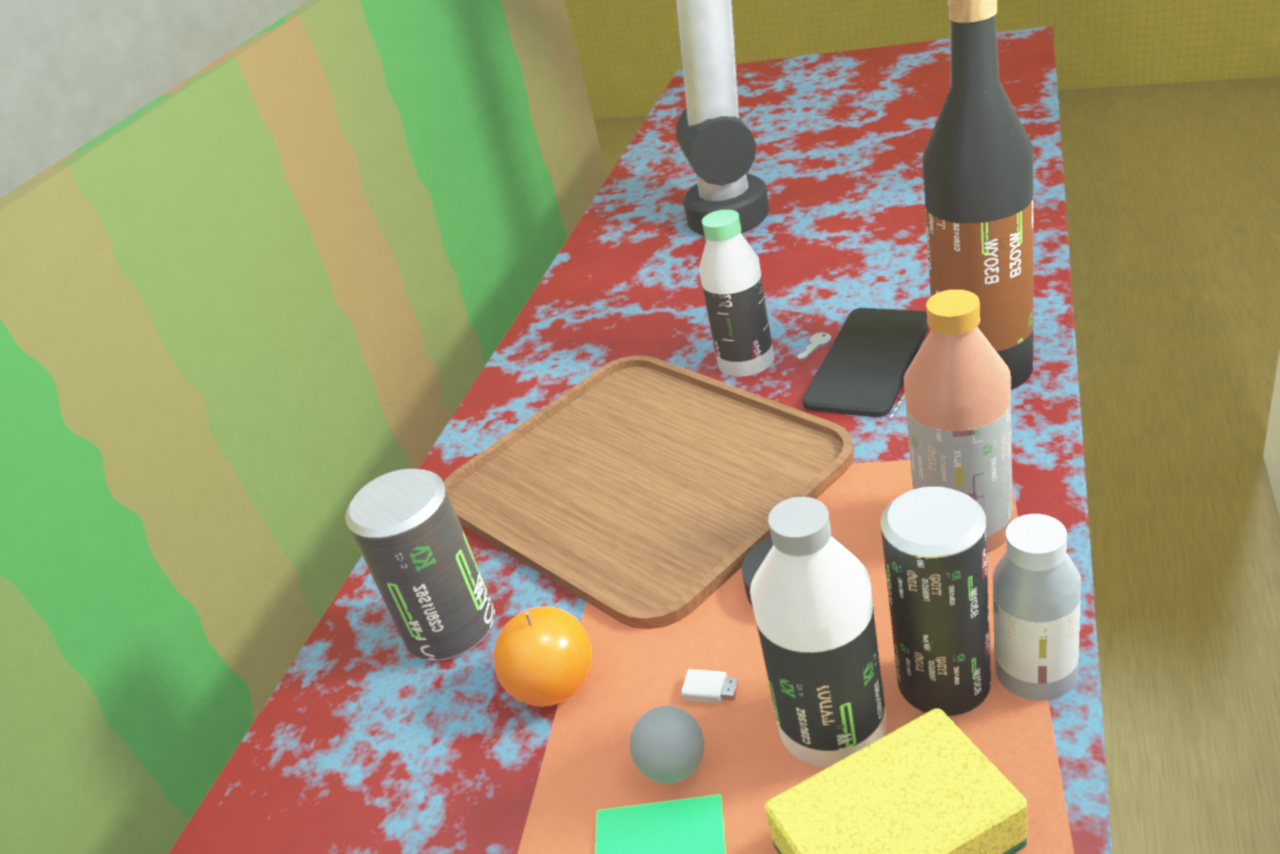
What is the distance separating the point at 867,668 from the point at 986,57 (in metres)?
0.416

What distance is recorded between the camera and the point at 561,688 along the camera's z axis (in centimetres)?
66.5

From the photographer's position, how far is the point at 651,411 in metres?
0.928

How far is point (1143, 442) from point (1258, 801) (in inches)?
28.06

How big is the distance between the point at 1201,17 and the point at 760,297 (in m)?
2.630

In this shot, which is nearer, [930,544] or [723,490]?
[930,544]

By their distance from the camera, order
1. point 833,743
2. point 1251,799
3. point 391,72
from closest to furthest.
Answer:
point 833,743 → point 391,72 → point 1251,799

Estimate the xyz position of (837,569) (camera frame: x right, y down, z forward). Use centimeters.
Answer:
(10.0, 7.2, 55.0)

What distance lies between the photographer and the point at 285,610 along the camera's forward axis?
1011mm

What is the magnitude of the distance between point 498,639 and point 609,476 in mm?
218

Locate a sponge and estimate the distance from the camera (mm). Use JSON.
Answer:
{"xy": [904, 799], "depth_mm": 546}

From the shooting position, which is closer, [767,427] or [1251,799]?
[767,427]

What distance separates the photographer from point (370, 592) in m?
0.819

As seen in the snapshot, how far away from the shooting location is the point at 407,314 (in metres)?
1.214

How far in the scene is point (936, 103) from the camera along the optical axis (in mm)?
1341

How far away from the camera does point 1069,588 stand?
57.7 centimetres

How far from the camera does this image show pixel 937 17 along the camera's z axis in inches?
124.33

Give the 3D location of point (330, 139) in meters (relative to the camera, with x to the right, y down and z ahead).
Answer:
(-0.307, -0.285, 1.081)
